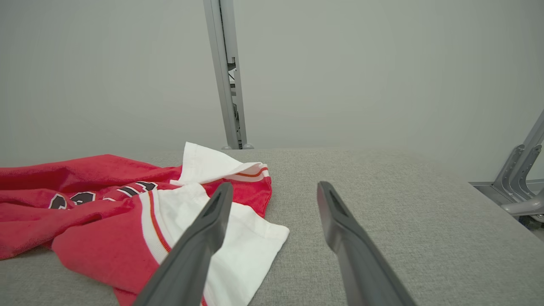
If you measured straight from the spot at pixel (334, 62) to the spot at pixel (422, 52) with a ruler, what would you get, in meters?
0.246 m
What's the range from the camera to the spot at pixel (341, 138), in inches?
27.8 in
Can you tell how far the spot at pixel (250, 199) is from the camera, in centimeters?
24.5 cm
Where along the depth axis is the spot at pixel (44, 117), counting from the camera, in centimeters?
63.8 cm
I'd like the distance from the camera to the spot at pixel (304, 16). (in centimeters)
53.4 cm
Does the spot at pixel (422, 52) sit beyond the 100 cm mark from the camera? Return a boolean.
False
